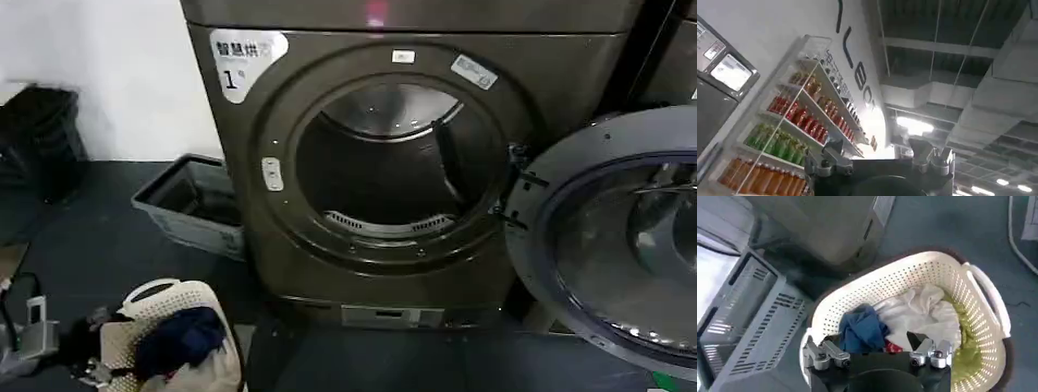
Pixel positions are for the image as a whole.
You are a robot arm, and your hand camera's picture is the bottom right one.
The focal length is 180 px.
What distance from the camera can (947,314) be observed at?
47.7 centimetres

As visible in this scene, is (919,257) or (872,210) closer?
(919,257)

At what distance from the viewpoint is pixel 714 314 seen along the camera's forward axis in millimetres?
726

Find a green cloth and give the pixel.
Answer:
(966,350)

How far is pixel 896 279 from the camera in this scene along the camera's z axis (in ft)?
1.63

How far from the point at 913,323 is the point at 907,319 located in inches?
0.83

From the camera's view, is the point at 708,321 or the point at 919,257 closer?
the point at 919,257

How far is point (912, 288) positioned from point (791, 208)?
383 millimetres

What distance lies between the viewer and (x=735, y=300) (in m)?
0.77

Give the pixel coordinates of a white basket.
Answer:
(974, 297)

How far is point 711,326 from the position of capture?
73.5cm

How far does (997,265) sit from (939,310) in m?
0.26

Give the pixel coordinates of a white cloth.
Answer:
(921, 308)

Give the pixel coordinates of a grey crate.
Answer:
[750, 329]

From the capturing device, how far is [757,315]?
21.79 inches

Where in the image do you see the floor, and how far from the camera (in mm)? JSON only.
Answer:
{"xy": [937, 223], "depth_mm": 678}

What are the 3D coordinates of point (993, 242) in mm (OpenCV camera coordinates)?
(418, -169, 573)

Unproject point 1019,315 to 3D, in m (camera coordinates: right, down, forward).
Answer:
(0.431, 0.062, 0.490)

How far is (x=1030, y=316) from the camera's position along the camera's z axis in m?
0.48

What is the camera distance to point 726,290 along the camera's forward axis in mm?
740

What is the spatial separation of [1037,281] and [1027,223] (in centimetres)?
19.4

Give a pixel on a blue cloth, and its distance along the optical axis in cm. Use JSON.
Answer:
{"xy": [862, 329], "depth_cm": 50.2}
